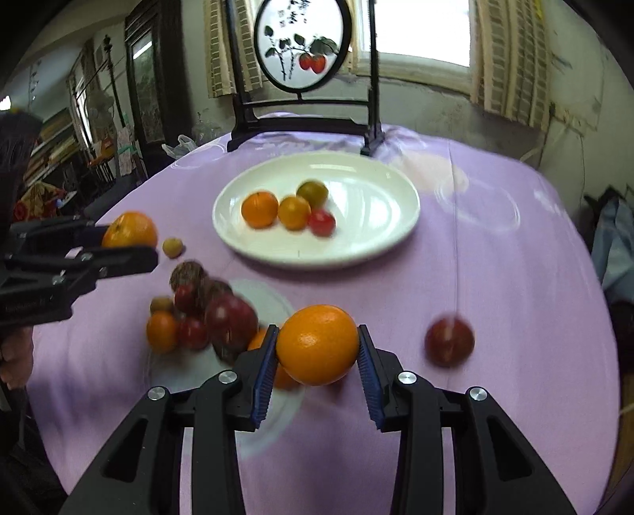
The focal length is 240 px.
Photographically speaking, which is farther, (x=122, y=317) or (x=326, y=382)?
(x=122, y=317)

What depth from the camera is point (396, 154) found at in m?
0.426

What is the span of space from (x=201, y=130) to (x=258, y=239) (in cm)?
155.8

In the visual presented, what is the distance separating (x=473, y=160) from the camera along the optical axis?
1.305 ft

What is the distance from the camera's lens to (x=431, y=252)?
0.250m

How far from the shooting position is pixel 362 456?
0.417 ft

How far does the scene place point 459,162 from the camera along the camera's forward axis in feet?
1.270

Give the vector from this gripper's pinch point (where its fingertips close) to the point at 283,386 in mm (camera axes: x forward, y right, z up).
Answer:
(32, -26, -48)

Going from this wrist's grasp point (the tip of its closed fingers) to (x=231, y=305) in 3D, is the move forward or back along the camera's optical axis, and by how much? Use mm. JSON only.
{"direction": "forward", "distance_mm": 24}

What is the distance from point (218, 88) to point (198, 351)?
1.246 m

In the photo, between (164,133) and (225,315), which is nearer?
(225,315)

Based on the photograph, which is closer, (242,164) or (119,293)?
(119,293)

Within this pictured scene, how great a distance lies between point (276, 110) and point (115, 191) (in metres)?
1.434

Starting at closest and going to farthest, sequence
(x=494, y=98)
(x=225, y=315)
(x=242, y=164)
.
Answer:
(x=225, y=315), (x=242, y=164), (x=494, y=98)

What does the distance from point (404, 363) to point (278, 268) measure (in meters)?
0.152

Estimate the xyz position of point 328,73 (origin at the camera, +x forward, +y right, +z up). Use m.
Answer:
(0.355, 0.019, 0.377)

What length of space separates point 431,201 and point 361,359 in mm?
293

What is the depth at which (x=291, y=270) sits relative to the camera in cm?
24.6

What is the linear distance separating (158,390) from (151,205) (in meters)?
0.440

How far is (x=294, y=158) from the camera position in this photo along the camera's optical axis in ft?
1.212

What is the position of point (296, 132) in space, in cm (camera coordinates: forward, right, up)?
(54.5, -5.4, 34.7)

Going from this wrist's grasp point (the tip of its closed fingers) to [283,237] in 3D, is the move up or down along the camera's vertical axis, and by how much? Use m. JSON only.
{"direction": "up", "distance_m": 0.073}

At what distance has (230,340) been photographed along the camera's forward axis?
0.495ft

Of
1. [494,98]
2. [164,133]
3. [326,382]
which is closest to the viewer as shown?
[326,382]

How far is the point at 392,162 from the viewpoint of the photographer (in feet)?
1.333

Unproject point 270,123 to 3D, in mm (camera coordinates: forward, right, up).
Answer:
(522, -120, 365)

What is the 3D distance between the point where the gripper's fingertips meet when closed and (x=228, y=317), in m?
0.062
